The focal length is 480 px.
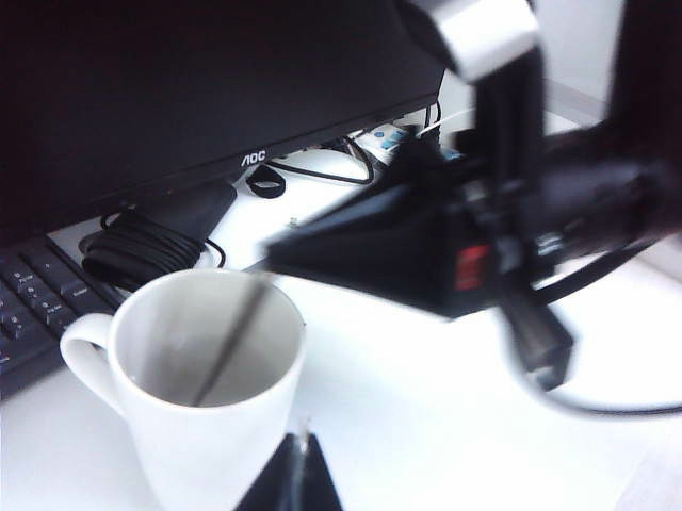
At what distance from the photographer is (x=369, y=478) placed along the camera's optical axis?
300 mm

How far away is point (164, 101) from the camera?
11.76 inches

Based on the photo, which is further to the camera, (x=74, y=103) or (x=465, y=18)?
(x=74, y=103)

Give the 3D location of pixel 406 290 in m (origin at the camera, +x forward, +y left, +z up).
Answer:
(0.200, -0.023, -0.014)

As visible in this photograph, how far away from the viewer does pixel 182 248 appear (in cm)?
38.3

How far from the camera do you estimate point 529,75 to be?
0.505 ft

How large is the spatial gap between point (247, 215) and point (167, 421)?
12.19 inches

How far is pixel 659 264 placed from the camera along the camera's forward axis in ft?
1.830

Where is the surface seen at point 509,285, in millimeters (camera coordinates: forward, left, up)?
(168, -55, -10)

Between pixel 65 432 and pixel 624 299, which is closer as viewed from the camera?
pixel 65 432

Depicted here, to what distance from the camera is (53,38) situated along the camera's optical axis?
236 millimetres

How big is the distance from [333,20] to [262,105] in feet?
0.273

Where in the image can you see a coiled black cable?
(140, 250)

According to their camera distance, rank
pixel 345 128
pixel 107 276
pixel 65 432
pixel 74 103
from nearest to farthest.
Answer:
pixel 74 103, pixel 65 432, pixel 107 276, pixel 345 128

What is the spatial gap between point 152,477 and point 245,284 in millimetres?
101

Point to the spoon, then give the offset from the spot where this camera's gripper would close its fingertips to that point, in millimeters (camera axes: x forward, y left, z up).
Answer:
[229,345], offset (162, 55, -9)

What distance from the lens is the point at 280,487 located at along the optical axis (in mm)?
81

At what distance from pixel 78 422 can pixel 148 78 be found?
208 millimetres

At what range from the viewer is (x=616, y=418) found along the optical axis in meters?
0.373
